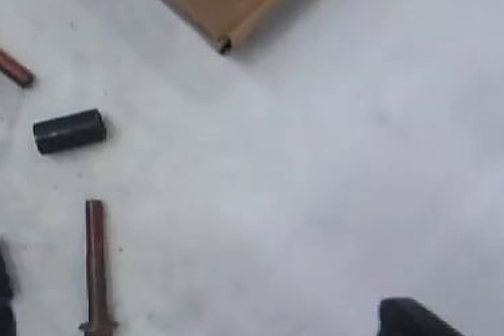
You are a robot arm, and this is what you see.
If this photo were flipped top-to-bottom, on which side of centre would the bolt at (97,270) be: right or left?
(A) right (B) left
-> B
If the items were numbered upward starting from the bottom of the picture, which of the bolt at (97,270) or the sleeve at (69,129) gets the larger number?
(A) the sleeve (B) the bolt
-> A
